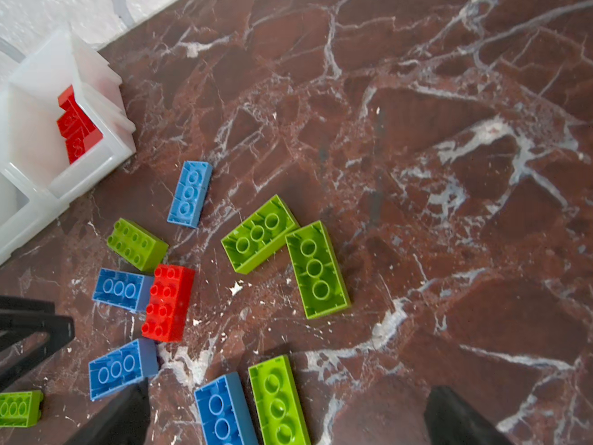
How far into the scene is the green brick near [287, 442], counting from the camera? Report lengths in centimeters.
It's roughly 21.9 cm from the lens.
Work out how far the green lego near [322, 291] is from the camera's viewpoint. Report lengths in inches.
The depth is 9.1 in.
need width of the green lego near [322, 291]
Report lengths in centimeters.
Approximately 3.5 cm.
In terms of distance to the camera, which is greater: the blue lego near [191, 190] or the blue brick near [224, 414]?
The blue lego, it's more distant.
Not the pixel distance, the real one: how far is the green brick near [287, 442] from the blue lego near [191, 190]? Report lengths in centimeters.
The distance is about 22.7 cm.
